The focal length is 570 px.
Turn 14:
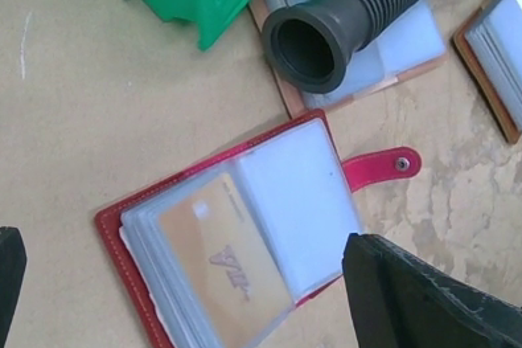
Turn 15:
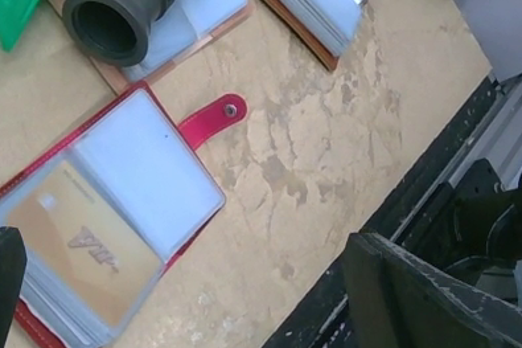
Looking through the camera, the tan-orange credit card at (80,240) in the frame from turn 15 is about 31.7cm away.
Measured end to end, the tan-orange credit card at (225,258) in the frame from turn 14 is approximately 8.6cm.
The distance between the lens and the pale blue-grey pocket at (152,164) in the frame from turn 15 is 35.7cm.
